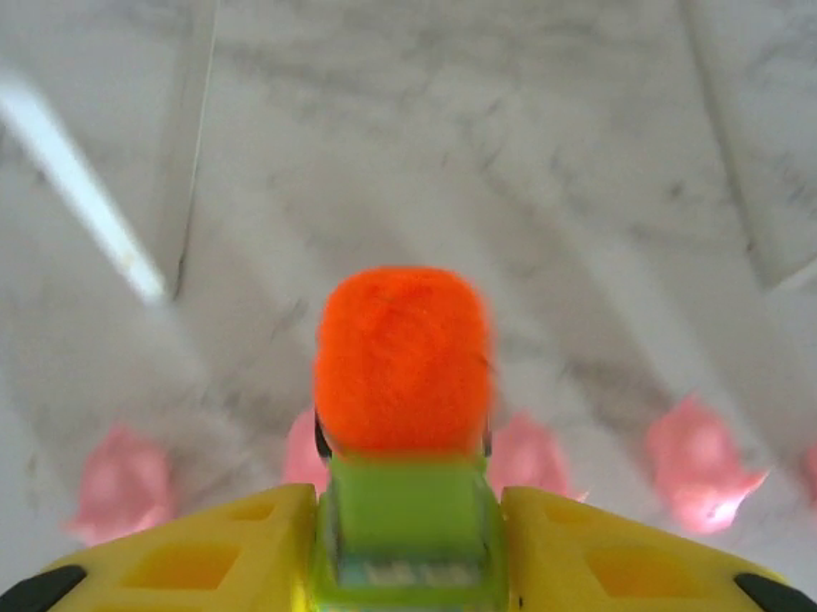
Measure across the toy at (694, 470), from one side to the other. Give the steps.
True size ~ 3.4 cm
Edge pixels: (663, 497), (733, 439)
Size in pixels = sqrt((733 - 663)**2 + (497 - 439)**2) = 91 px
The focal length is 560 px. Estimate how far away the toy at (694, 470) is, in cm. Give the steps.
Depth = focal length * true size / size in pixels = 560 * 3.4 / 91 = 20.9 cm
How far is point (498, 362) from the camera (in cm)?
24.1
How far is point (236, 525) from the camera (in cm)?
7.5
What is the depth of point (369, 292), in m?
0.082
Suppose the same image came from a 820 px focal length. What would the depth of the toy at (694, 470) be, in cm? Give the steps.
Depth = focal length * true size / size in pixels = 820 * 3.4 / 91 = 30.6 cm
